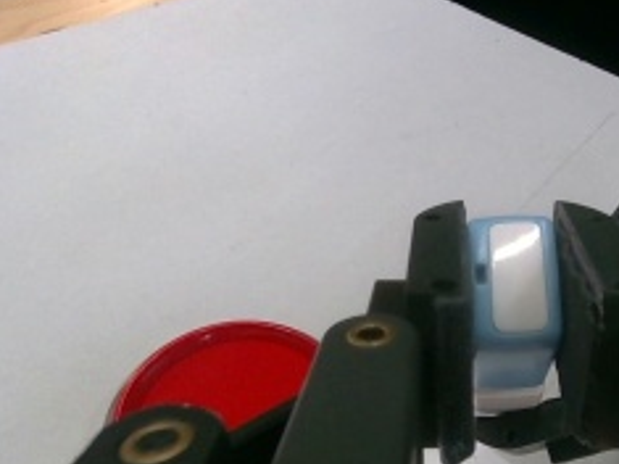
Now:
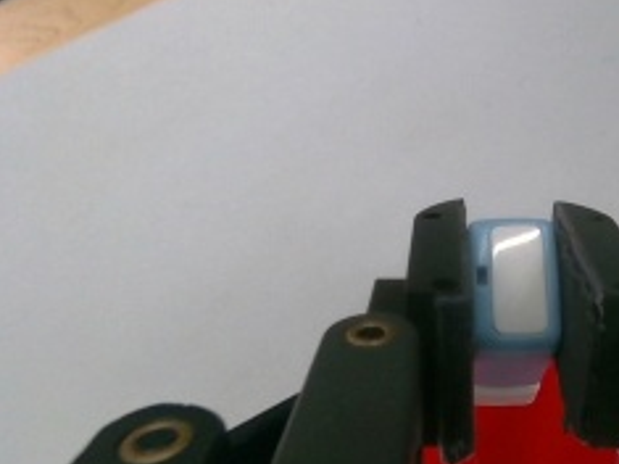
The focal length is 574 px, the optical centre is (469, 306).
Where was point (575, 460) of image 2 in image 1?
hidden
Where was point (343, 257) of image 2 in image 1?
[128, 282]
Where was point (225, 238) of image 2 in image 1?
[14, 260]
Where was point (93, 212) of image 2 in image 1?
out of view
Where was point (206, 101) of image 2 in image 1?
[22, 141]
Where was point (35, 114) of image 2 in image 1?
out of view
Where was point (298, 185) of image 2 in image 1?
[98, 220]
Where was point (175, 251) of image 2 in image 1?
out of view
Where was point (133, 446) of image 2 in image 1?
on the gripper
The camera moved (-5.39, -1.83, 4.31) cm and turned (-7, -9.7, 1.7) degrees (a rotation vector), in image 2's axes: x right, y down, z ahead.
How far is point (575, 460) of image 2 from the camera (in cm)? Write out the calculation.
In image 1: hidden, so can't triangulate
Depth ≈ 15.6 cm
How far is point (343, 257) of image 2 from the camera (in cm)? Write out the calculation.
In image 1: (128, 282)
Lens distortion: small
With the camera's turn undone = (128, 282) rotated by (7, 9.7, -1.7) degrees = (244, 224)
Shift in x = 244 − 343 = -99 px
Pixels from centre = 244 − 469 = -225 px
Depth = (focal length × move right − pixels from centre × move ahead) / shift = (574 × (-5.39) − (-225) × 4.31) / (-99) = (-3093.86 − (-969.75)) / (-99) = -2124.11 / (-99) = 21.5 cm
